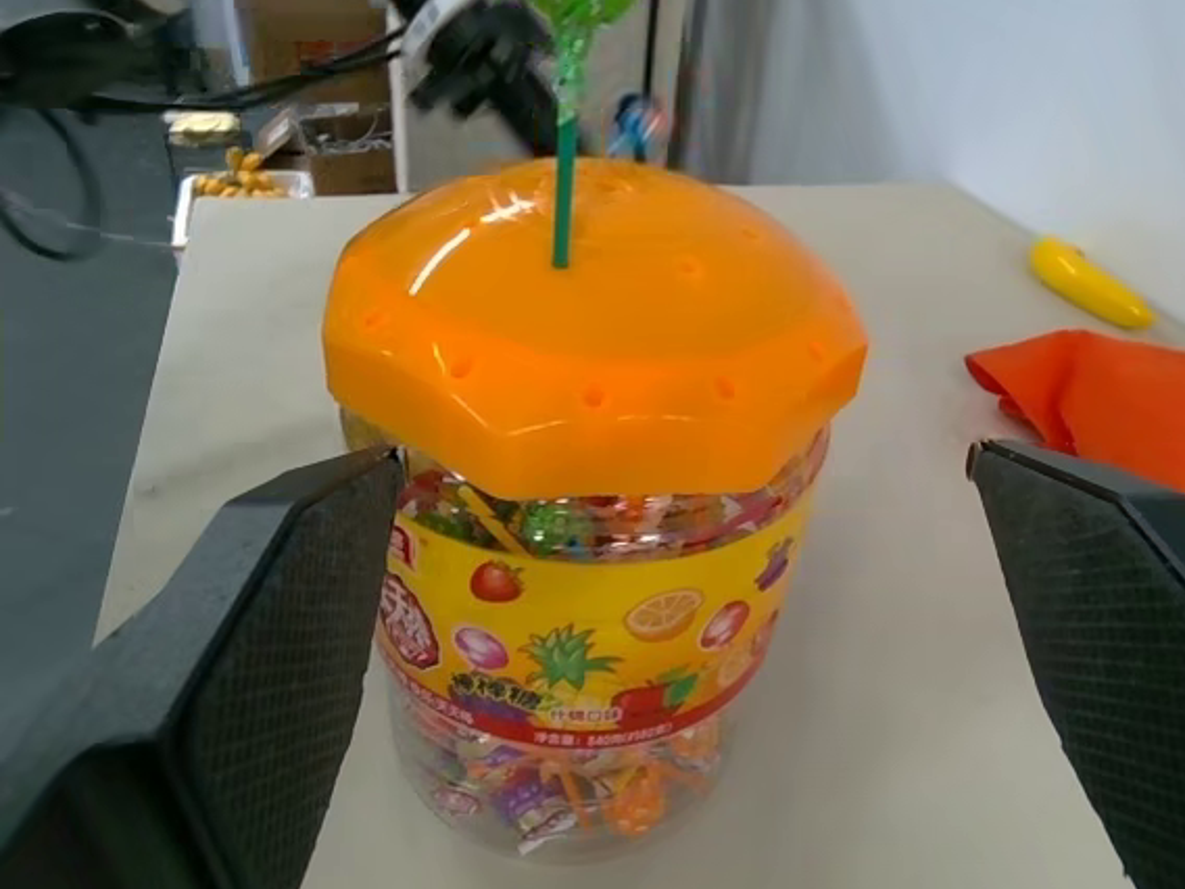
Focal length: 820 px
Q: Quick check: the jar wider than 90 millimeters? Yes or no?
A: yes
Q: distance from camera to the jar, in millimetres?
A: 199
